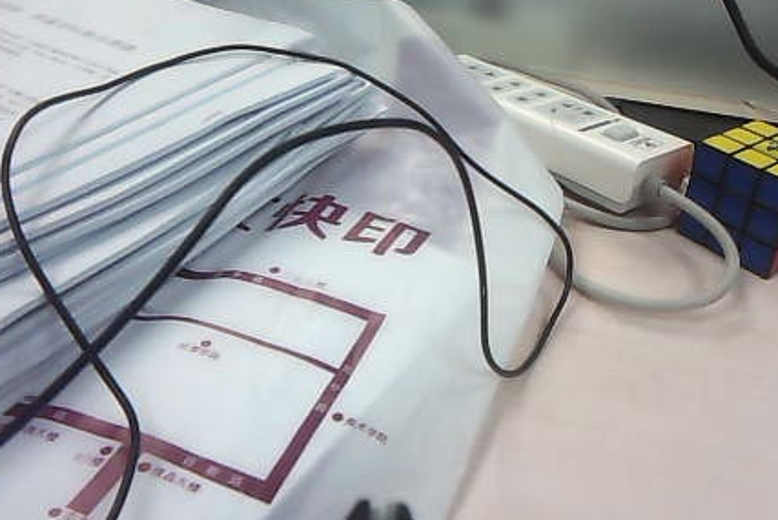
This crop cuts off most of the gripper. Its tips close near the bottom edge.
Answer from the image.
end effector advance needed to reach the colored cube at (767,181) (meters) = 0.302
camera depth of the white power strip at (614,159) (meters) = 0.450
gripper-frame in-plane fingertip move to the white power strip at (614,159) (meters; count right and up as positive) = (0.089, -0.127)
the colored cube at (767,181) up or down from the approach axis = down
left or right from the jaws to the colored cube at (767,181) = right
